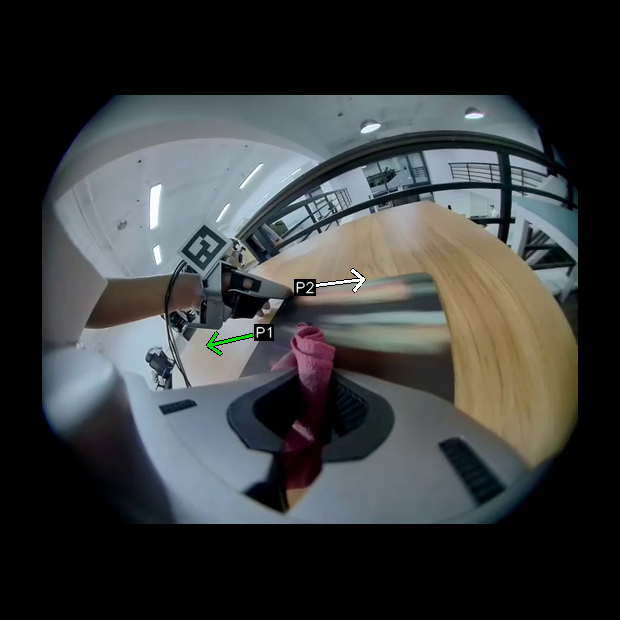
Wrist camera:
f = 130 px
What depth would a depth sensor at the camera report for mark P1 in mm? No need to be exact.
313 mm
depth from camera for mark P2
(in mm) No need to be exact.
170 mm
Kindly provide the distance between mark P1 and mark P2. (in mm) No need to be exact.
448 mm
